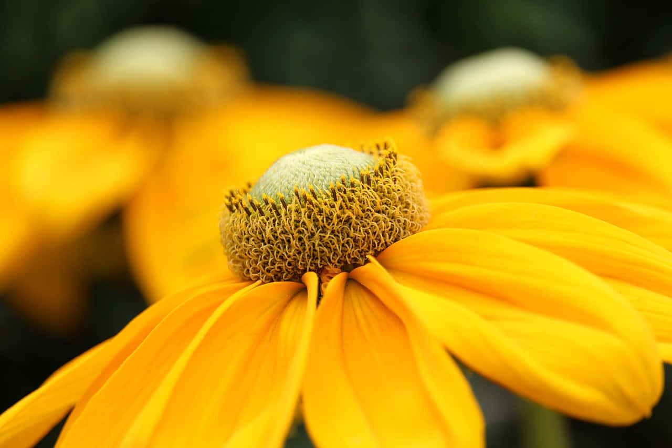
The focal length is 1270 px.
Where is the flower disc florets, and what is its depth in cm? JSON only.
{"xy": [323, 213], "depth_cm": 14.0}
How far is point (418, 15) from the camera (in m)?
0.266
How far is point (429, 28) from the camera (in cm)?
26.6
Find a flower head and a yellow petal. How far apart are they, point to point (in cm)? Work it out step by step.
Flower head: pixel (499, 112), depth ≈ 20.5 cm
Yellow petal: pixel (531, 321), depth ≈ 12.2 cm
Offset in the image plane ≈ 2.8 cm
Depth offset = 20.5 − 12.2 = 8.3 cm
Straight-line distance = √(offset in the image plane² + depth offset²) = √(2.8² + 8.3²) = 8.8 cm
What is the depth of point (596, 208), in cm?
13.8
